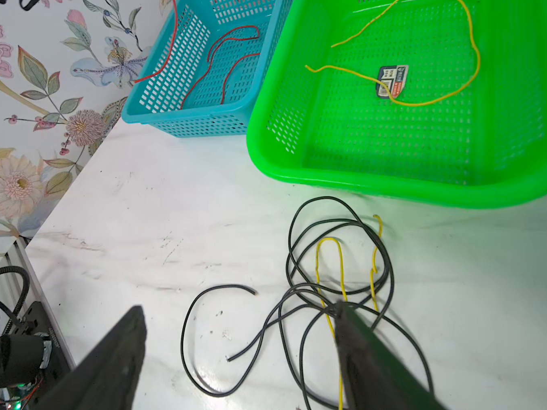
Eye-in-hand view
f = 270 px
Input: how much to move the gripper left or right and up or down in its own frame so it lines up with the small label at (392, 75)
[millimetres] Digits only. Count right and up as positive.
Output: [206, 31]
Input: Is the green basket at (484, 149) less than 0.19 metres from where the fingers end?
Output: No.
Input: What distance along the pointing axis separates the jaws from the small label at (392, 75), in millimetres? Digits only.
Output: 325
